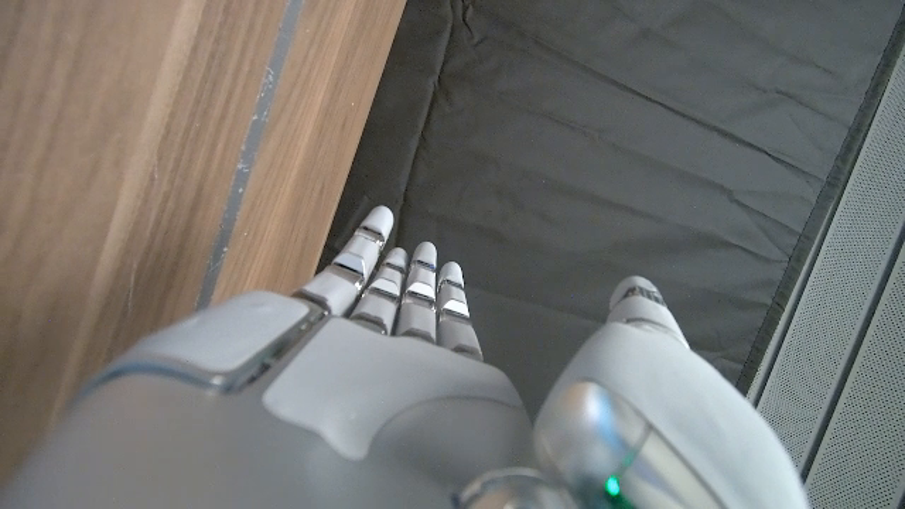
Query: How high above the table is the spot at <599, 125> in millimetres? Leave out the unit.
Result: 359
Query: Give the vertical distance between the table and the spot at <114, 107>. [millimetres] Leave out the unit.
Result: 0
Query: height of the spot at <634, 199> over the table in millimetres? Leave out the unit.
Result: 472
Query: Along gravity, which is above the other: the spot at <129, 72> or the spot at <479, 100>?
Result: spot at <479, 100>
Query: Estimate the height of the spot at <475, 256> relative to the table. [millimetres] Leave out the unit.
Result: 235
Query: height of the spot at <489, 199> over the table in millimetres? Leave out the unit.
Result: 225
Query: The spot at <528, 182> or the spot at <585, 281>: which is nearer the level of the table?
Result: spot at <528, 182>
